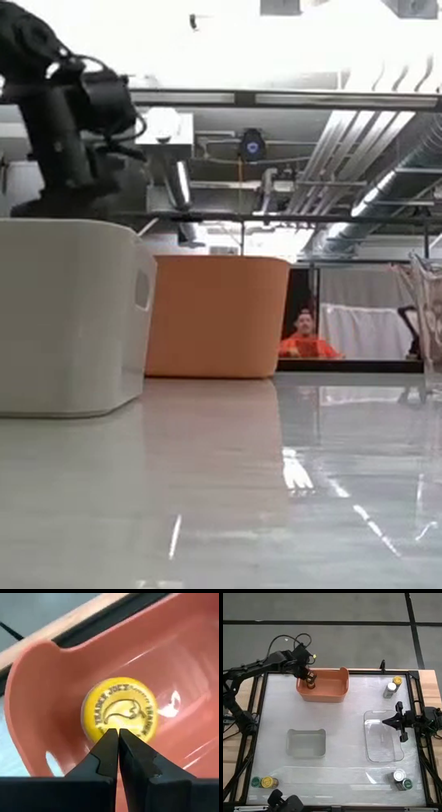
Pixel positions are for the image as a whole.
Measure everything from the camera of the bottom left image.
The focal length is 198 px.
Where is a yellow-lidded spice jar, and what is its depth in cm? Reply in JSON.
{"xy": [119, 711], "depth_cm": 14.4}
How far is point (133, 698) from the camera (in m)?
0.148
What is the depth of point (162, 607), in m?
0.176
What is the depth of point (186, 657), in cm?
24.4
